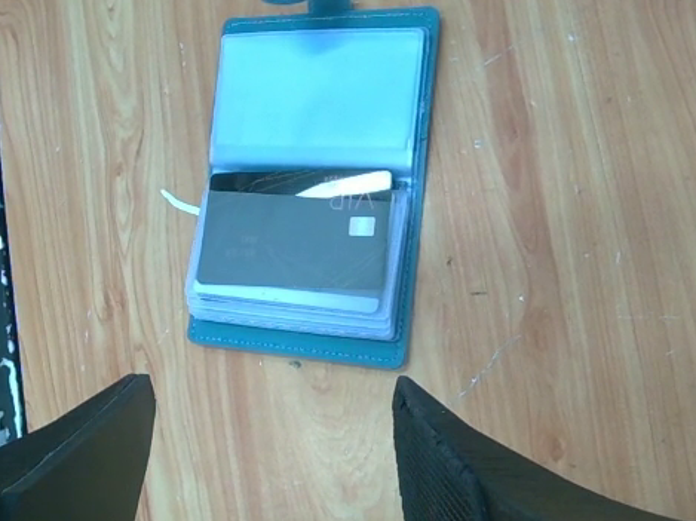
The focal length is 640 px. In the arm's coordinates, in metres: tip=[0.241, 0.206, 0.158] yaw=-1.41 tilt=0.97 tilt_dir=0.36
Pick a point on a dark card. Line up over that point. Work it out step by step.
Dark card: pixel (285, 241)
Where the gripper would land: (366, 374)
Error right in the picture ~ -0.033 m
Error up in the picture ~ 0.059 m
Picture right, in the arm's axes = (cos(yaw), sin(yaw)) = (cos(-1.41), sin(-1.41)) = (0.160, -0.987)
Picture up, in the arm's axes = (-sin(yaw), cos(yaw)) = (0.987, 0.160)
Move = error right * picture right + error up * picture up = -0.033 * (0.160, -0.987) + 0.059 * (0.987, 0.160) = (0.053, 0.042) m
Goal = tip + move = (0.241, 0.206) + (0.053, 0.042) = (0.294, 0.248) m
Distance to move = sqrt(0.053**2 + 0.042**2) = 0.068 m
Already lined up (within 0.02 m)? 0.068 >= 0.02, so no
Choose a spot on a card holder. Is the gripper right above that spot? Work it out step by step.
Card holder: pixel (330, 67)
Where the gripper would land: (366, 374)
Error right in the picture ~ -0.013 m
Error up in the picture ~ 0.137 m
Picture right, in the arm's axes = (cos(yaw), sin(yaw)) = (cos(-1.41), sin(-1.41)) = (0.160, -0.987)
Picture up, in the arm's axes = (-sin(yaw), cos(yaw)) = (0.987, 0.160)
Move = error right * picture right + error up * picture up = -0.013 * (0.160, -0.987) + 0.137 * (0.987, 0.160) = (0.133, 0.035) m
Goal = tip + move = (0.241, 0.206) + (0.133, 0.035) = (0.374, 0.241) m
Distance to move = sqrt(0.133**2 + 0.035**2) = 0.138 m
Lined up (within 0.02 m)? 0.138 >= 0.02, so no
